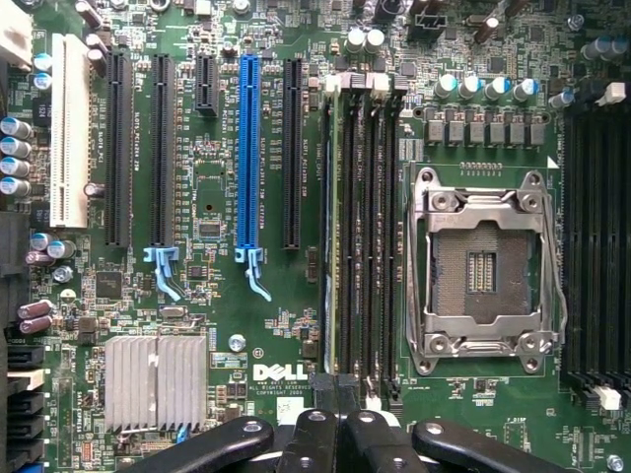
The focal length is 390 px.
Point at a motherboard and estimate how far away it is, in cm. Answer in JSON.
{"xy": [261, 196], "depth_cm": 19.3}
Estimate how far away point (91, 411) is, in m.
0.19
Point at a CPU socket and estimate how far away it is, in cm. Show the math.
Location: (480, 261)
Opposite edges: (483, 188), (483, 356)
Apparent span = 356 - 188 = 168 px
Actual span ~ 8.4 cm
Distance from the camera = focal length * actual span / apparent span = 390 * 8.4 / 168 = 19.5 cm
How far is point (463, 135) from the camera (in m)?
0.20
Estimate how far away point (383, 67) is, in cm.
19.6
